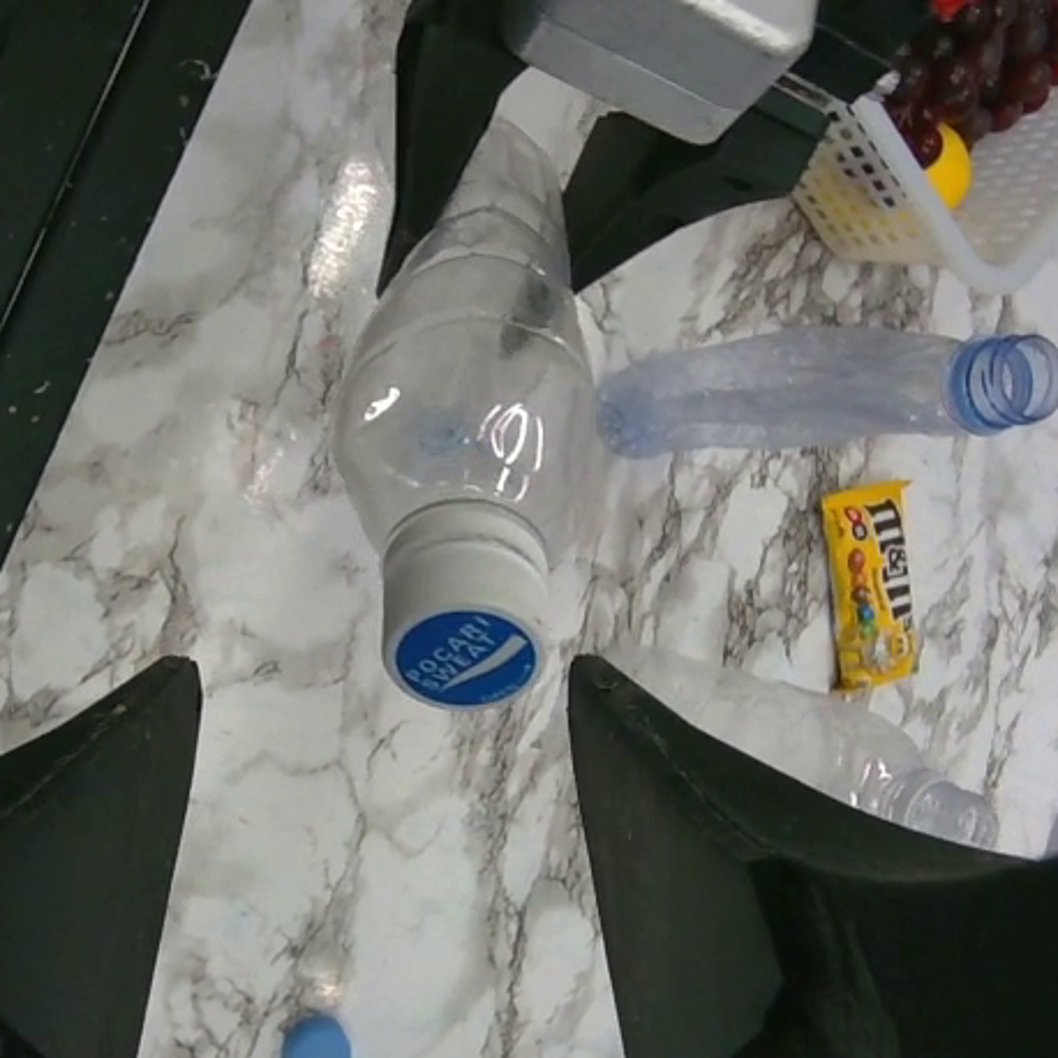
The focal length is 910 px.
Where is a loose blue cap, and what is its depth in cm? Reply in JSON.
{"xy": [317, 1054], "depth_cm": 43.2}
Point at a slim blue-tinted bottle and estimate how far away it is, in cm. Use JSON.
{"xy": [805, 393], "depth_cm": 35.9}
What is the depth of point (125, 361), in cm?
39.4
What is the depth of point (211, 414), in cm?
40.9
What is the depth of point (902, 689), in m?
0.578
